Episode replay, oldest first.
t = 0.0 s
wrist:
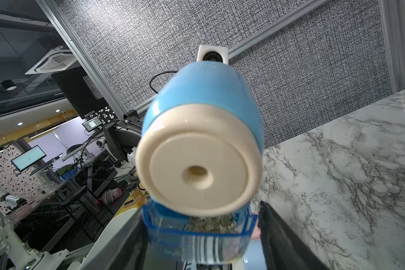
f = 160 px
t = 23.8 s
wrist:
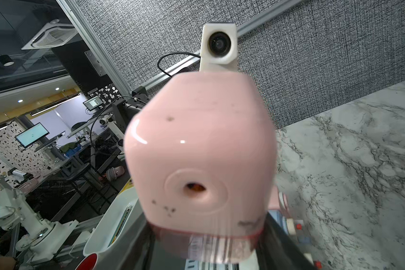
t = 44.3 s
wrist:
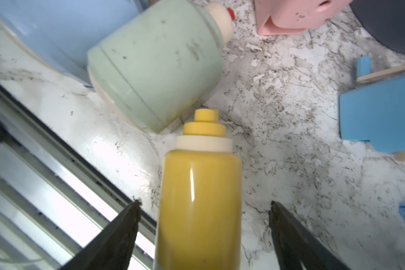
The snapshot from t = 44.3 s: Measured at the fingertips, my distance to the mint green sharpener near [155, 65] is 8 centimeters.
